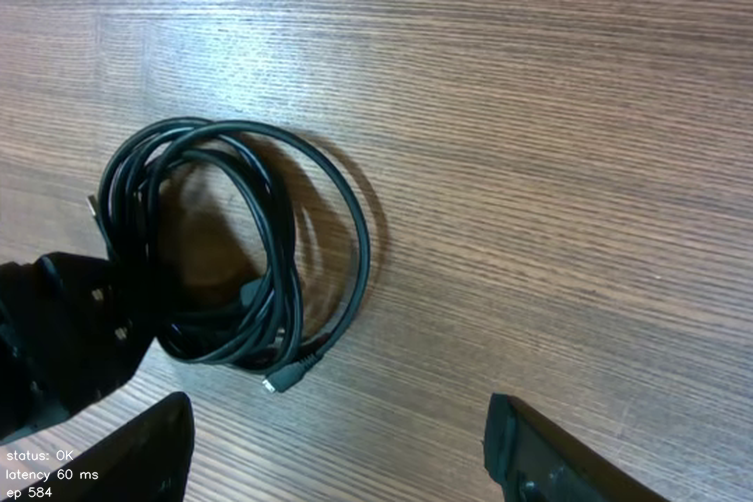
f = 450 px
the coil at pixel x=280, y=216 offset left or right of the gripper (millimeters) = left: 35
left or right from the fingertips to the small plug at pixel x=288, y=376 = left
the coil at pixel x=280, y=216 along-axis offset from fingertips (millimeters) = 150
